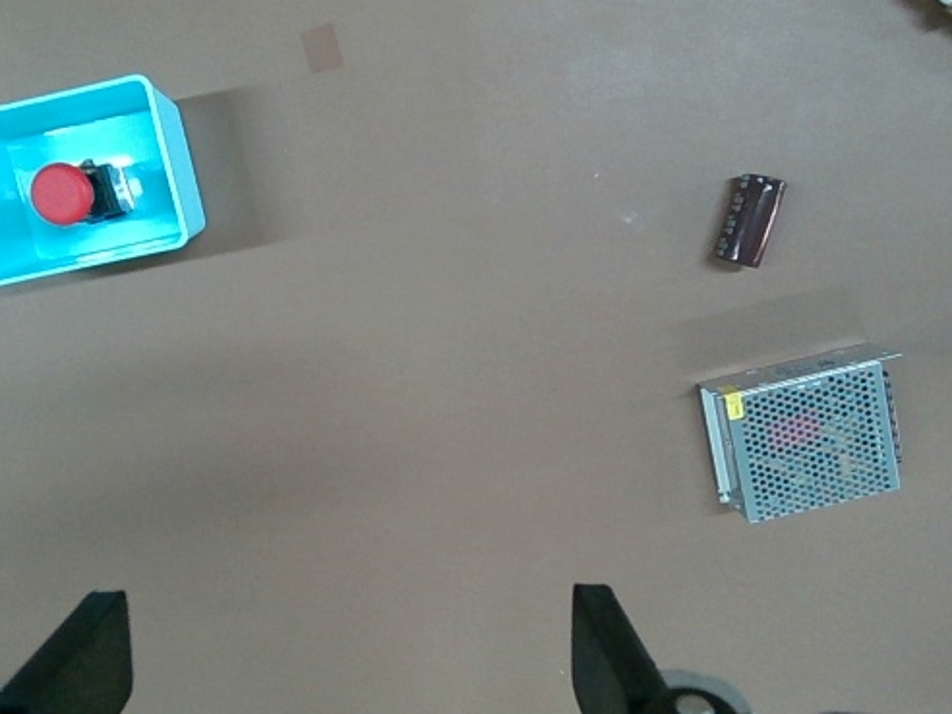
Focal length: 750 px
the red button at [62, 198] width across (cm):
3.8
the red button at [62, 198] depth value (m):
0.462
